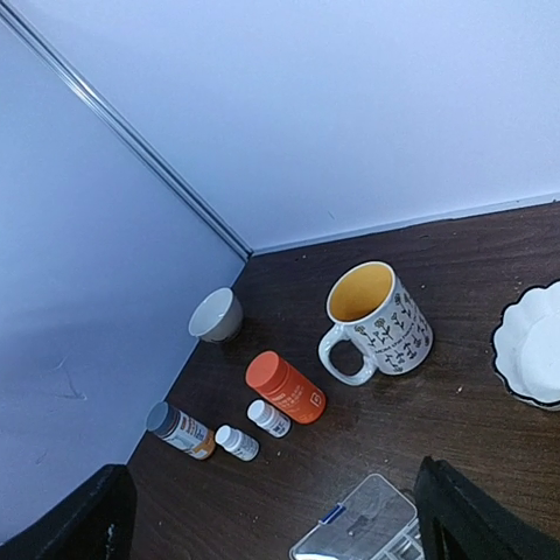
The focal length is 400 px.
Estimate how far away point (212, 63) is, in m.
0.592
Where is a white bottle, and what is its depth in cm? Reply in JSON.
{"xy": [260, 413], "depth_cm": 49.4}
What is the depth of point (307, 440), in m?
0.486
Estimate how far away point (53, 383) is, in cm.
68.7
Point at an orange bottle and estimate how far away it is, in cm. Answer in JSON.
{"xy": [274, 378], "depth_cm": 45.3}
